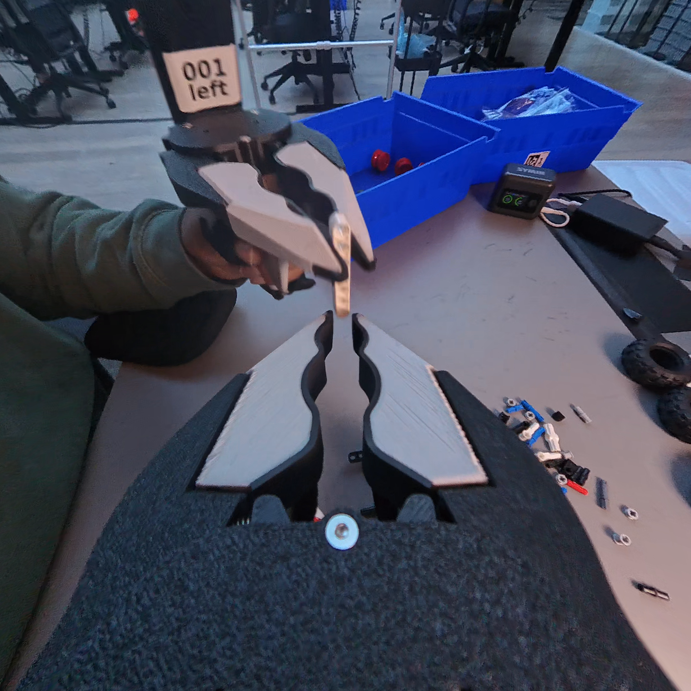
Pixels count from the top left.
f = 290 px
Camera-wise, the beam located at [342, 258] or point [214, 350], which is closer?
The beam located at [342, 258].
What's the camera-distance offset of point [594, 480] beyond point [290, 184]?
8.9 cm.
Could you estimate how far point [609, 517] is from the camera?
23.3 cm.
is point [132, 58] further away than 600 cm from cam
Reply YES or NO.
NO.
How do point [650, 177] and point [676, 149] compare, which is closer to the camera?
Point [650, 177].
